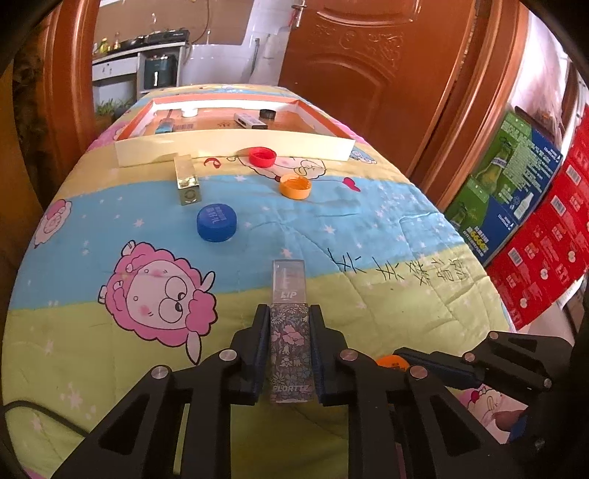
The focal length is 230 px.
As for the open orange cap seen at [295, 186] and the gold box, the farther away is the open orange cap.
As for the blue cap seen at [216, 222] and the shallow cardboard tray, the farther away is the shallow cardboard tray.
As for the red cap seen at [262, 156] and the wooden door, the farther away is the wooden door.
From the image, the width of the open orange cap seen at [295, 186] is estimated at 1 inch.
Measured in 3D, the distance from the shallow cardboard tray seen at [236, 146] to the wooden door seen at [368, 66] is 28 inches.
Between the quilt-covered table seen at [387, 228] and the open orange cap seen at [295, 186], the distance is 4 inches.
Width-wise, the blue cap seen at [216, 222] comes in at 1 inch.
